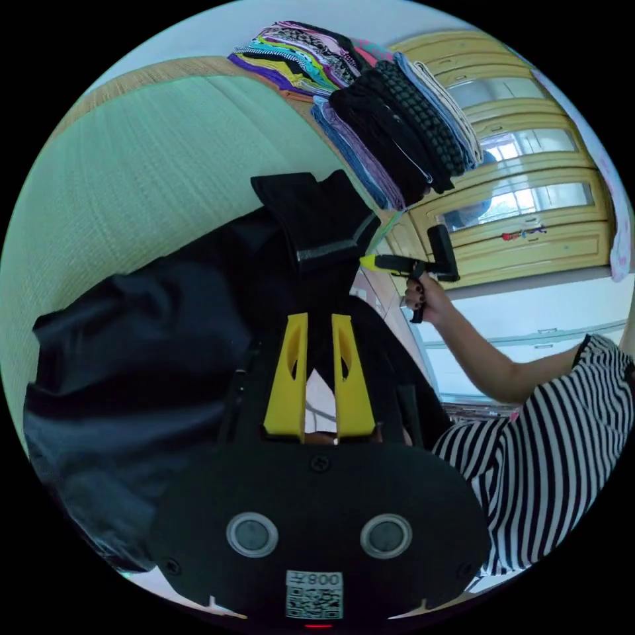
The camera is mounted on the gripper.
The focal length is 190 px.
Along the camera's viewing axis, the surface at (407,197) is 62.5 centimetres out.
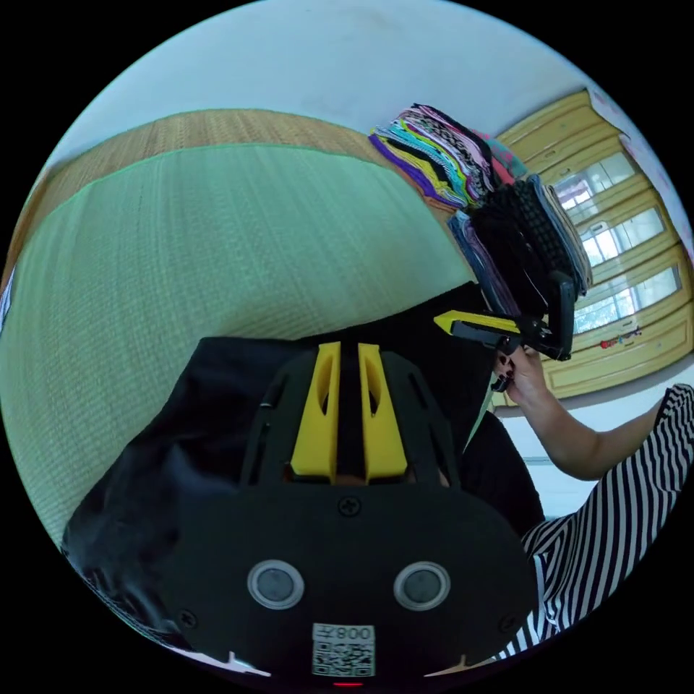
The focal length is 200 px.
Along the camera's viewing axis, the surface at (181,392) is 20.4 centimetres out.
